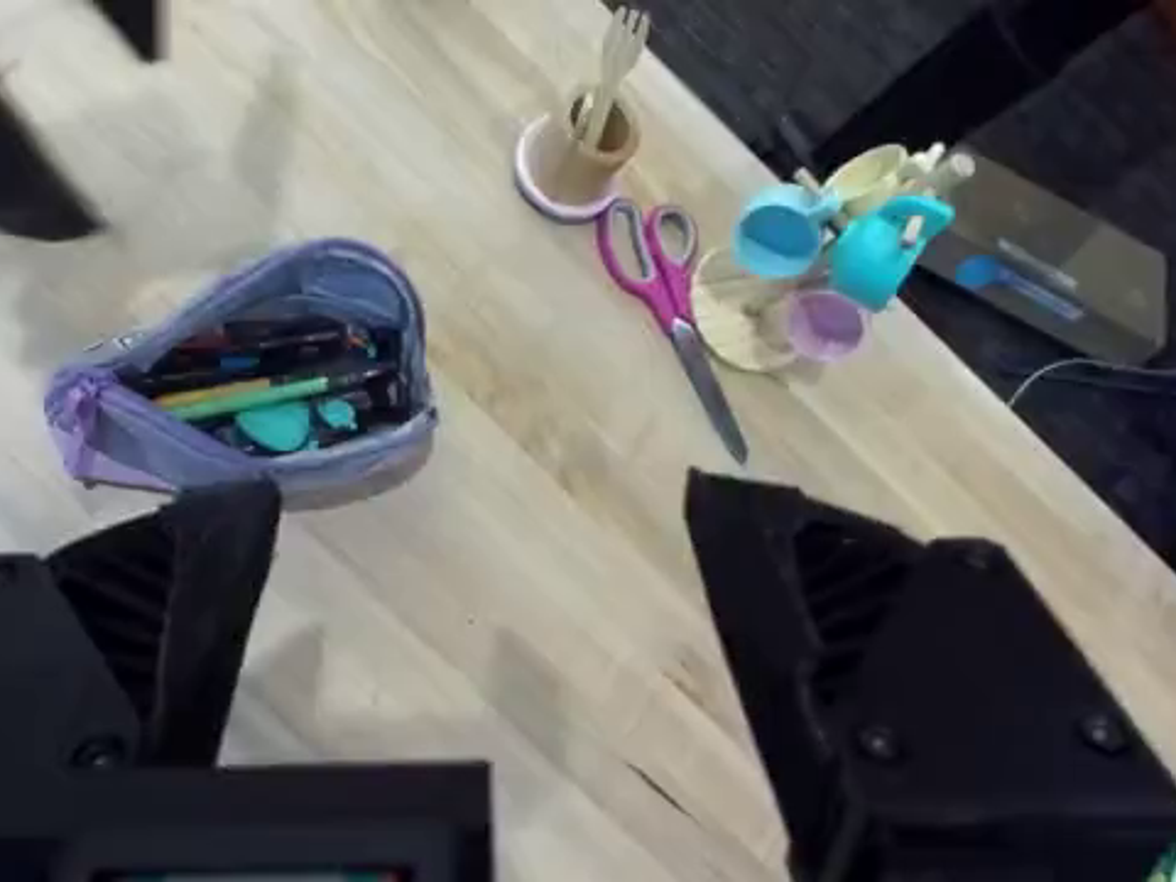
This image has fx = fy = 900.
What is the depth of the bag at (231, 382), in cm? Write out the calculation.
Real size ≈ 21.0 cm
Endpoints: (45, 410), (423, 355)
Size in pixels = √((423 - 45)² + (410 - 355)²) = 382 px
Distance = focal length × real size / size in pixels = 900 × 21.0 / 382 = 49.5 cm
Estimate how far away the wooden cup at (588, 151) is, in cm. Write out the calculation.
Real size ≈ 5.5 cm
Endpoints: (547, 122), (615, 170)
Size in pixels = √((615 - 547)² + (170 - 122)²) = 83 px
Distance = focal length × real size / size in pixels = 900 × 5.5 / 83 = 59.6 cm
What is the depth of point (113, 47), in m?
0.583
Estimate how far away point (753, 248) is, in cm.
59.7
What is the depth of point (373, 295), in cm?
51.8
